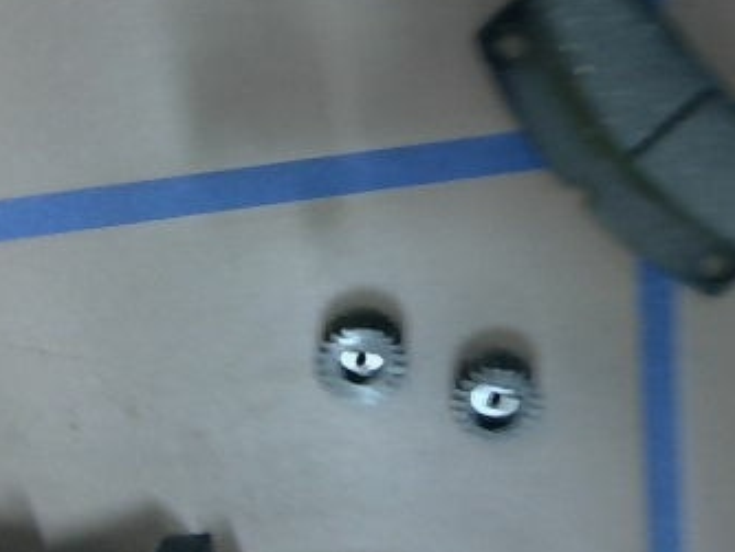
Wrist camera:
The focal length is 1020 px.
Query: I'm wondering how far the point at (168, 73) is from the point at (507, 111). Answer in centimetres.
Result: That's roughly 7.7 centimetres.
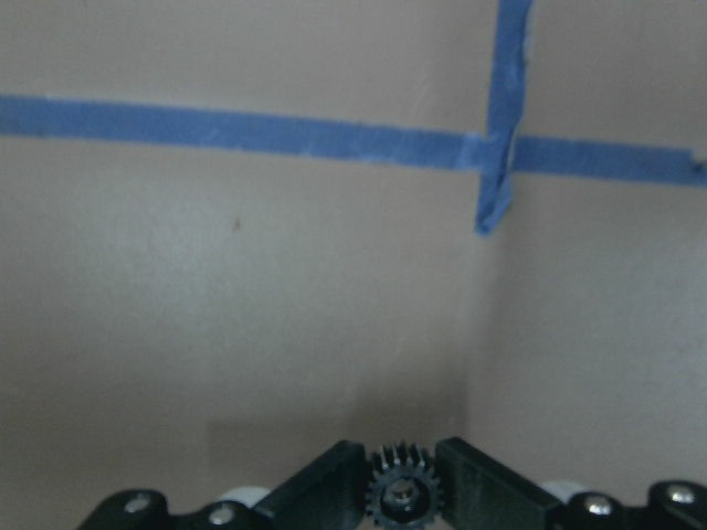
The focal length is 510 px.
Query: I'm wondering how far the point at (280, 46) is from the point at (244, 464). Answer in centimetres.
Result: That's roughly 12.7 centimetres.
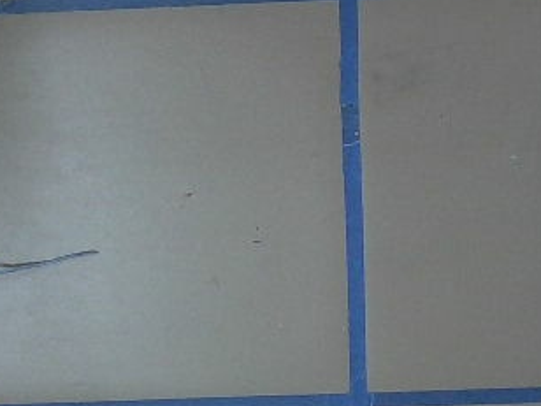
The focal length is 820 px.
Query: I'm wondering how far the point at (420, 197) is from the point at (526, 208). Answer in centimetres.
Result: That's roughly 6.0 centimetres.
